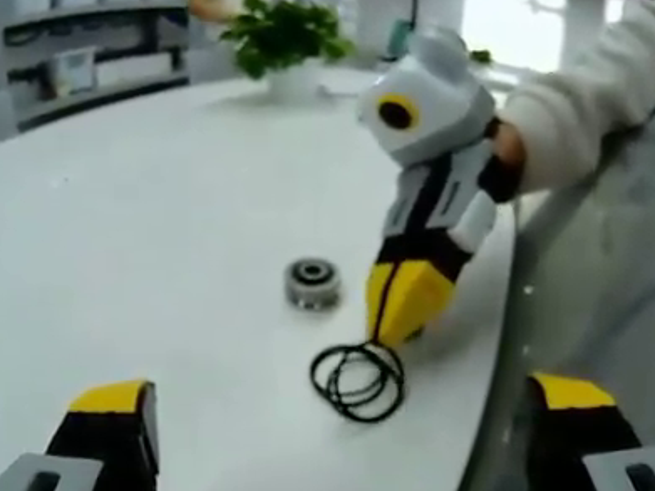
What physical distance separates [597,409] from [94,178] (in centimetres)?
58.2

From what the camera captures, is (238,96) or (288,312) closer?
(288,312)

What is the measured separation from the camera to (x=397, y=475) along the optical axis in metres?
0.151

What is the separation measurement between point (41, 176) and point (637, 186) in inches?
30.62

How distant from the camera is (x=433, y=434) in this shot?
17.1 cm

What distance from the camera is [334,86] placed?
1173 mm

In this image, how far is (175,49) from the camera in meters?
2.510

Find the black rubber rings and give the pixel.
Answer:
(361, 381)

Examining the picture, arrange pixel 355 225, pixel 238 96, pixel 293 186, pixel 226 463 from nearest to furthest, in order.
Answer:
pixel 226 463
pixel 355 225
pixel 293 186
pixel 238 96

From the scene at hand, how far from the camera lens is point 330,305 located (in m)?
0.258

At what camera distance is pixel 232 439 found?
0.164 metres

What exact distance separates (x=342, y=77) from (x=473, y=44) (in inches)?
154.73

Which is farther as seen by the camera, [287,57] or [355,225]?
[287,57]

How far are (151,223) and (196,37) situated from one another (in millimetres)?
2397

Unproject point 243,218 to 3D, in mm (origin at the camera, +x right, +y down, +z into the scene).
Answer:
(-87, -27, 362)

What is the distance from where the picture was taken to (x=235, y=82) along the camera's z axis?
1.317m

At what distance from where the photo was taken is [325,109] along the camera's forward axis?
849 millimetres

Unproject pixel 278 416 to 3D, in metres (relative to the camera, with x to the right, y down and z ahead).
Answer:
(-0.027, 0.095, 0.180)
